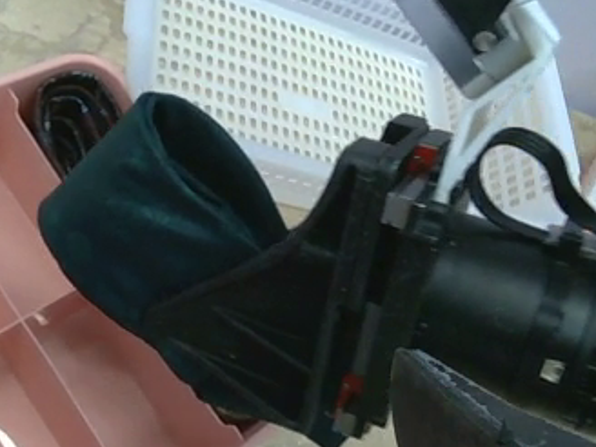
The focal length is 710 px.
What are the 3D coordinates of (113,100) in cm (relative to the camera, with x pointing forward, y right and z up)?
(40.0, -10.6, 7.0)

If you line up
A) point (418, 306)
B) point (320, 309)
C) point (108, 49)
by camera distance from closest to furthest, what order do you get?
point (418, 306), point (320, 309), point (108, 49)

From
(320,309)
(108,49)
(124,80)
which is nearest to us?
(320,309)

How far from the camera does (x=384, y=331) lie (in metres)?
0.218

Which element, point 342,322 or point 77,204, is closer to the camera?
point 342,322

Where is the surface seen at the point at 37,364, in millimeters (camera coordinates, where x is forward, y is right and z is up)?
(347, -133, -72)

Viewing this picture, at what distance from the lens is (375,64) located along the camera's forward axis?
65.0 centimetres

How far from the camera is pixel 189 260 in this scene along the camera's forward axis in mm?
258

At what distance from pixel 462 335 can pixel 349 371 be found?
0.125 ft

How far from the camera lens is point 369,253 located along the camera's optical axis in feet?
0.702

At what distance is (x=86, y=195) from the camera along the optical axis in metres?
0.261

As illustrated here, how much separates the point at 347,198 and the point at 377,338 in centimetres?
4.4

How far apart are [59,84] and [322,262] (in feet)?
0.766

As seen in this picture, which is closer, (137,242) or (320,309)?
(320,309)

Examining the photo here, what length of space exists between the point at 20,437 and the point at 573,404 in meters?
0.290

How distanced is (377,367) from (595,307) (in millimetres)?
65

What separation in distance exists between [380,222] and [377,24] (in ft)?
1.535

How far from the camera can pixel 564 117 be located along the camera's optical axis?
0.575 metres

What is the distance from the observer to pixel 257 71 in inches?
22.50

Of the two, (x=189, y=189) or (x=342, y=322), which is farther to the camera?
(x=189, y=189)

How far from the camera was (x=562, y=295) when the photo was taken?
212 millimetres

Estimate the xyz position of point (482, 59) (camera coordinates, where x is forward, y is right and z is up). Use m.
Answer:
(0.205, 0.051, 0.046)

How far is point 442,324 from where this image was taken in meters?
0.218
